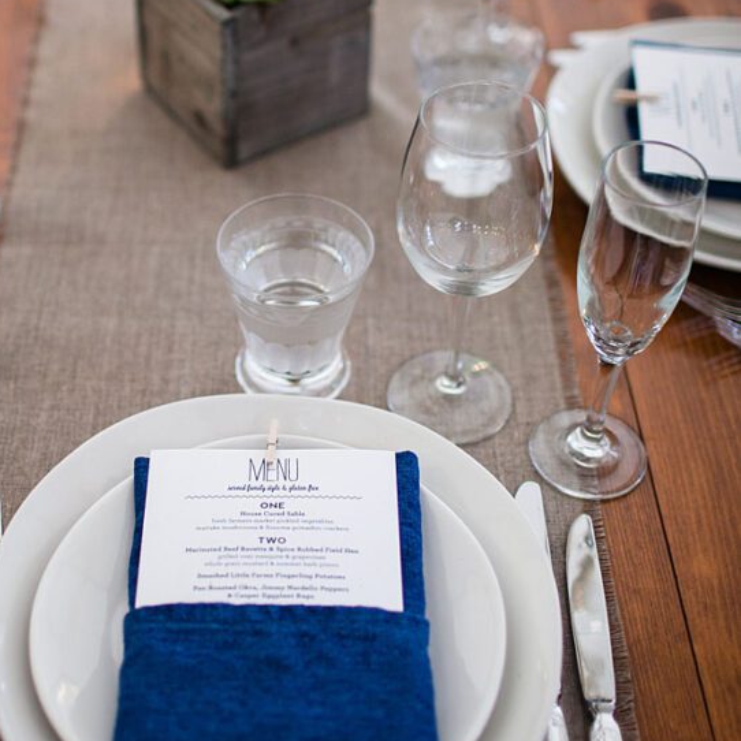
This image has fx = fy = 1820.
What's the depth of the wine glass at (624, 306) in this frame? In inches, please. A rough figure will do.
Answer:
~39 in
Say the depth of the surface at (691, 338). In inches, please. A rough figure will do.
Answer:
~45 in
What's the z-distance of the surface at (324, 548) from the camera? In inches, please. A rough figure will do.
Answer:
~36 in
